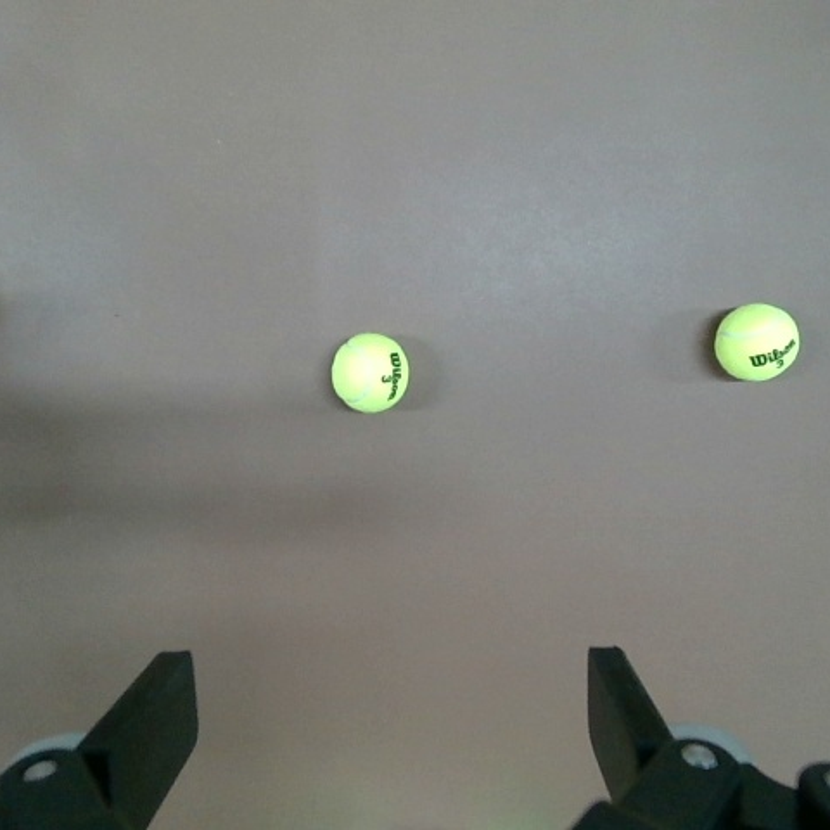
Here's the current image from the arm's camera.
which direction should the robot hand go, and how much, to face the tennis ball seen at <369, 363> straight on
I need it in inches. No need to be exact. Say it as you would aloud. left by two inches / up by two inches
Along the gripper's pointing direction, how far is the fingertip plane from the tennis ball seen at <369, 363> in inches? No need to be exact. Say it as you would aloud. sixteen inches
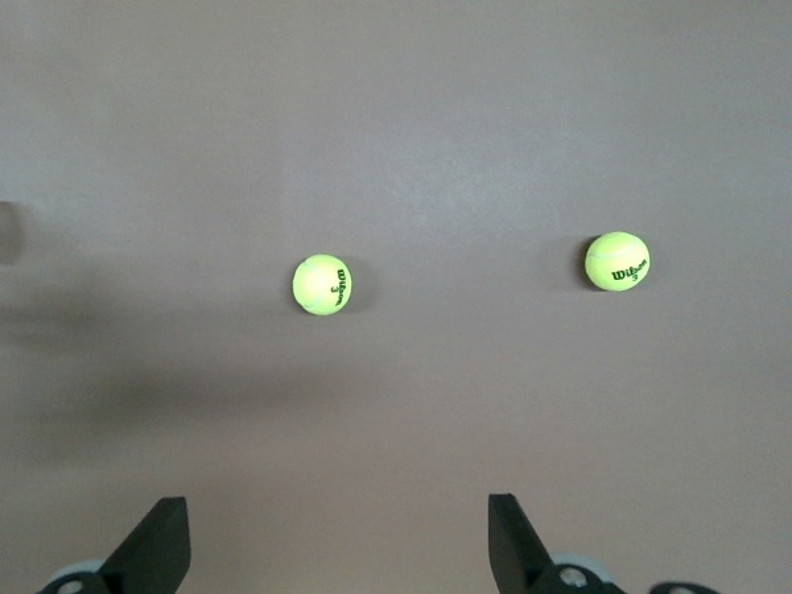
which direction should the robot hand go, and how much, to face the tennis ball seen at <321, 277> straight on
I need it in inches. No need to be exact. Say it as you would aloud. left by two inches / up by two inches
Along the gripper's pointing direction, how far is the fingertip plane from the tennis ball seen at <321, 277> in inches? No need to be exact. Say it as you would aloud. sixteen inches
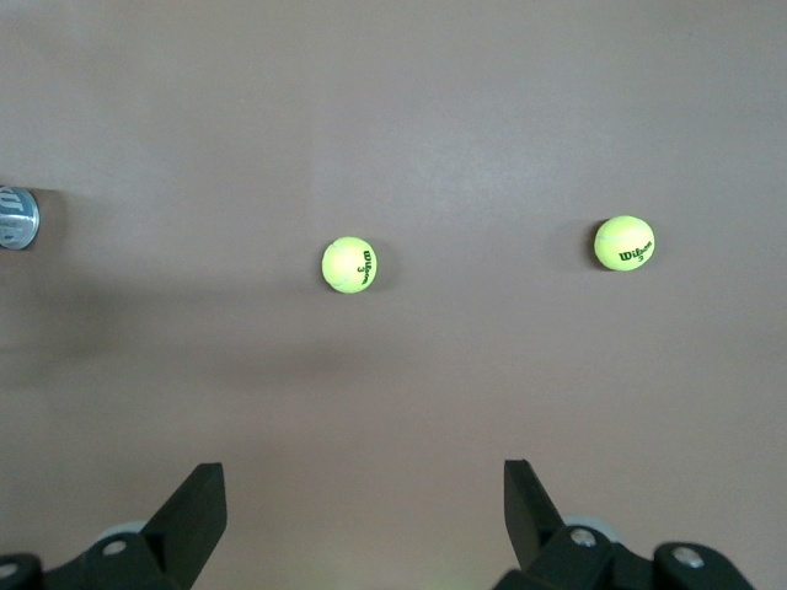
which direction should the robot hand go, and how much, to face the tennis ball seen at <348, 258> straight on
I need it in inches. No need to be exact. Say it as you would aloud. left by two inches / up by two inches
Along the gripper's pointing direction, how far is the fingertip plane from the tennis ball seen at <348, 258> in inches? No need to be exact. Say it as you would aloud. sixteen inches
